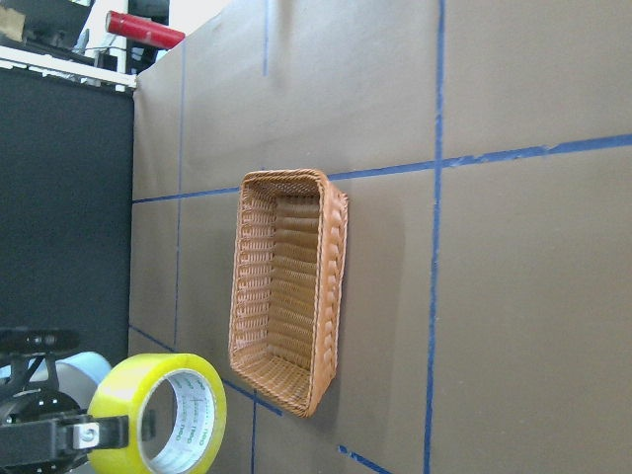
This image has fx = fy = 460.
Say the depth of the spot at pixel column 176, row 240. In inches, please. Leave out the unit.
46.5

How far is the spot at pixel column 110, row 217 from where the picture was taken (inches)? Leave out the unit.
57.0

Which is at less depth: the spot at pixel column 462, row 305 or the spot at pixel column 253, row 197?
spot at pixel column 462, row 305

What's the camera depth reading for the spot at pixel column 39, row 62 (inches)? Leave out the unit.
50.6

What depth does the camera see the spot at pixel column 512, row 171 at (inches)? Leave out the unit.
18.5

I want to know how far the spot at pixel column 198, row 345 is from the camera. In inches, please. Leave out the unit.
41.7

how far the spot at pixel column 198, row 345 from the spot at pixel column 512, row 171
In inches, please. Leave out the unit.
32.3

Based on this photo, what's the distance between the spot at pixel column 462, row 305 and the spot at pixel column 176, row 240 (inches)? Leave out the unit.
33.7

